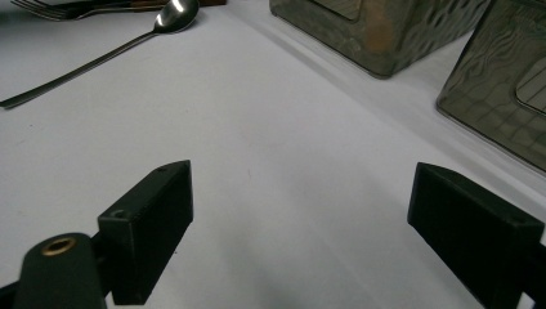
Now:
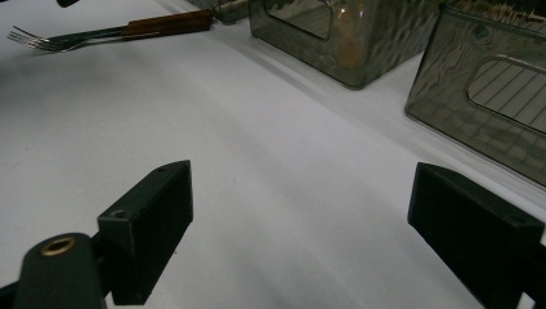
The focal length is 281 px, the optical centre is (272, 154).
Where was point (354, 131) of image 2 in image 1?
[380, 125]
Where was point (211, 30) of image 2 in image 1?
[228, 4]
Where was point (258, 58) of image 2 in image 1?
[277, 38]
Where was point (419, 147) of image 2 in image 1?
[450, 146]
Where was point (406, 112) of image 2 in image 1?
[437, 107]
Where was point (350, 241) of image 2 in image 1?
[374, 248]
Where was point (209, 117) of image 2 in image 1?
[223, 101]
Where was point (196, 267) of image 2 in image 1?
[207, 266]
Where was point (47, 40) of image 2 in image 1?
[53, 7]
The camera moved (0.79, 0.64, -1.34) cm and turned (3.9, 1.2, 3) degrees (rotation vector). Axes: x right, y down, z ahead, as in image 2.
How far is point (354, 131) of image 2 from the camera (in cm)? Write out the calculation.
Match in image 1: (380, 125)
Lens distortion: small
With the camera's turn undone = (380, 125) rotated by (-3.9, -1.2, -3) degrees = (372, 139)
Parallax in x = 372 - 354 = 18 px
Pixels from centre = 372 - 272 = 100 px
Depth = (focal length * move right - pixels from centre * move ahead) / parallax = (281 * 0.79 - 100 * (-1.34)) / 18 = (221.99 - (-134)) / 18 = 355.99 / 18 = 19.8 cm
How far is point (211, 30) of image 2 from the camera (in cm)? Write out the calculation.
Match in image 1: (228, 4)
Lens distortion: small
With the camera's turn undone = (228, 4) rotated by (-3.9, -1.2, -3) degrees = (216, 30)
Parallax in x = 216 - 211 = 5 px, too small to triangulate
Depth: about 32.5 cm
